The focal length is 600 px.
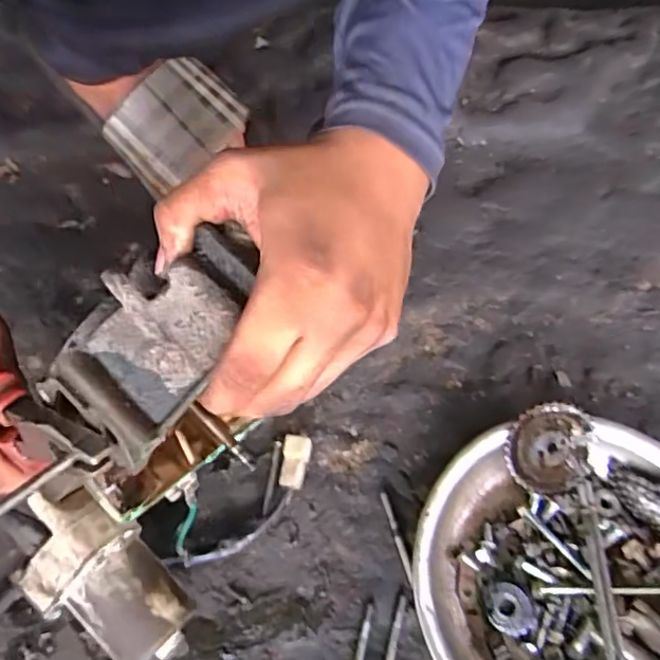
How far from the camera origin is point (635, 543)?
1.311ft

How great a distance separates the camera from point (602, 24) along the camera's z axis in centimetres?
60.1

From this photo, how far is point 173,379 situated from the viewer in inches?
9.72

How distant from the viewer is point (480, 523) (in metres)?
0.419

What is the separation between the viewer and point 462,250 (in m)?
0.511

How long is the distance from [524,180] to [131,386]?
1.372 ft

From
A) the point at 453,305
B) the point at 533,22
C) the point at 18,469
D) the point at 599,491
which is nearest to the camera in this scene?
the point at 18,469

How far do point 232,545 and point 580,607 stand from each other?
227 mm

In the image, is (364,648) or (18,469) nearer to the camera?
(18,469)

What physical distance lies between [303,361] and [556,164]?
1.322 ft

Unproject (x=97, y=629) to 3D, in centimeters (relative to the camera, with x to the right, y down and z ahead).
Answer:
(-12.5, 16.2, 32.7)

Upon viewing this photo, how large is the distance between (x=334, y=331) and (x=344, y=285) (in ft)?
0.062

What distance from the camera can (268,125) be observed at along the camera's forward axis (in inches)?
21.72

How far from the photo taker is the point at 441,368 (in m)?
0.473

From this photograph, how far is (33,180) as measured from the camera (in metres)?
0.518

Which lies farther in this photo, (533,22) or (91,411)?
(533,22)

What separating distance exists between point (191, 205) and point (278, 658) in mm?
289

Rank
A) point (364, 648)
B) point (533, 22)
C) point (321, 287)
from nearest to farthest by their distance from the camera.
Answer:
point (321, 287)
point (364, 648)
point (533, 22)

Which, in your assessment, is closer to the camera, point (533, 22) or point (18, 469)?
point (18, 469)

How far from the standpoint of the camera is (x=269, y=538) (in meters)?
0.408

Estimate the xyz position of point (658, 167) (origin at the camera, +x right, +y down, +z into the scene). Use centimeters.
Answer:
(30.3, -15.0, 55.7)

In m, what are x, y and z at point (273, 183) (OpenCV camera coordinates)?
(-0.023, -0.059, 0.244)

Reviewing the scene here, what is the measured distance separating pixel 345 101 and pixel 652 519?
0.341 metres
